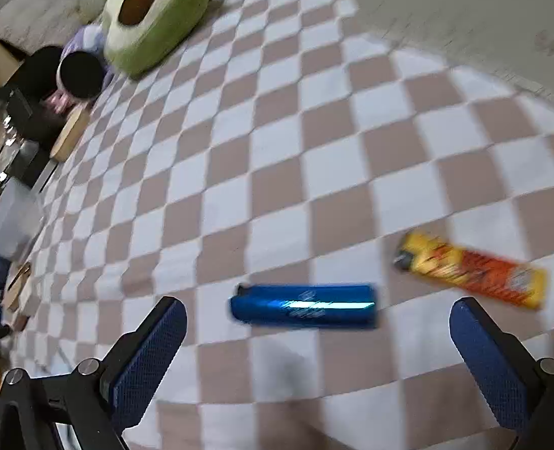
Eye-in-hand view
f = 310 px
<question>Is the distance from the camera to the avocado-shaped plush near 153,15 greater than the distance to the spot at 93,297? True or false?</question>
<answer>True.</answer>
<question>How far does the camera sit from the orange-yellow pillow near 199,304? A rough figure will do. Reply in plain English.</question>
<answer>There isn't an orange-yellow pillow in this view.</answer>
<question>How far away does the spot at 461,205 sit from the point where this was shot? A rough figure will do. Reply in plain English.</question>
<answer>Somewhere near 146 mm.</answer>
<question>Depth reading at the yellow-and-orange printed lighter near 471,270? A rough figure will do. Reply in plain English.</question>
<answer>Depth: 124 mm.</answer>
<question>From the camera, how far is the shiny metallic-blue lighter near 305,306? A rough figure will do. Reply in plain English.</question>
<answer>The camera is 154 mm from the shiny metallic-blue lighter near 305,306.</answer>
